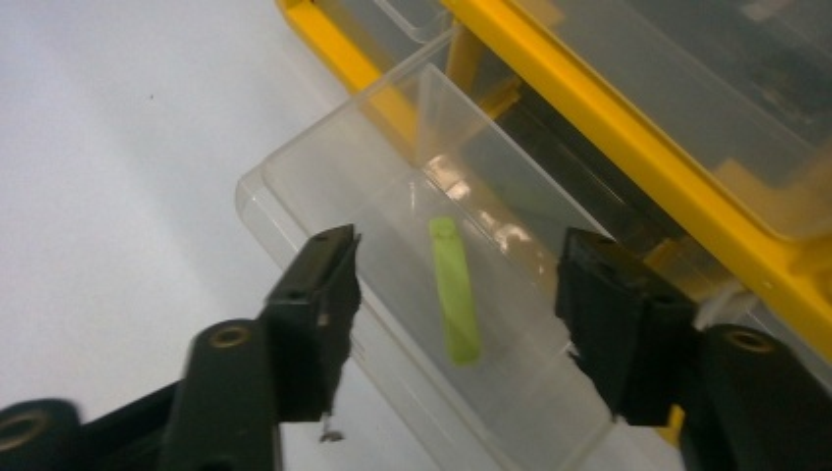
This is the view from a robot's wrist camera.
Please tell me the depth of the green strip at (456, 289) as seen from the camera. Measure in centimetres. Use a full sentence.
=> Seen from the camera, the green strip at (456, 289) lies at a depth of 18.7cm.
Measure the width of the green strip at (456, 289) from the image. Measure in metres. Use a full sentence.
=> The estimated width of the green strip at (456, 289) is 0.015m.
